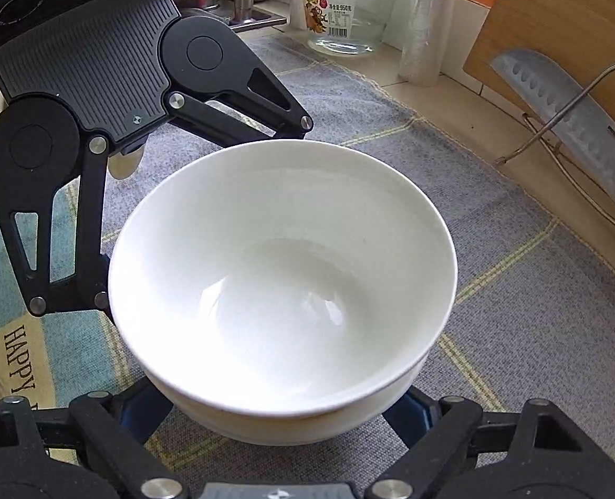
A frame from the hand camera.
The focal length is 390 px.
Q1. Quick one: depth of pixel [48, 116]?
(a) 0.123m
(b) 0.065m
A1. (a) 0.123m

Q2. Is pixel [481, 201] further back in the scene than pixel [355, 294]?
(a) Yes
(b) No
A2. (a) Yes

Q3. what is distance of pixel [434, 108] to the camera
(a) 0.143m
(b) 0.595m
(c) 0.370m
(d) 0.230m
A3. (c) 0.370m

Q4. closer one? pixel [498, 400] / pixel [462, 114]
(a) pixel [498, 400]
(b) pixel [462, 114]
A4. (a) pixel [498, 400]

Q5. What depth does the camera see pixel [262, 33] at?
(a) 0.853m
(b) 0.290m
(c) 1.462m
(d) 0.497m
A5. (d) 0.497m

Q6. How far apart, point to point, are pixel [481, 201] and pixel [48, 116]?
(a) 0.277m
(b) 0.561m
(c) 2.301m
(d) 1.136m
A6. (a) 0.277m

